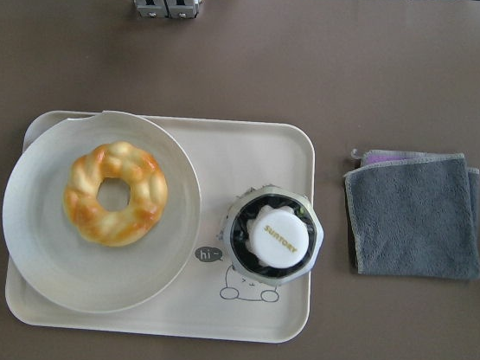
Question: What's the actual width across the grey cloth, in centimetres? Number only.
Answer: 13

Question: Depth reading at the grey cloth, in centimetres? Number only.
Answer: 41

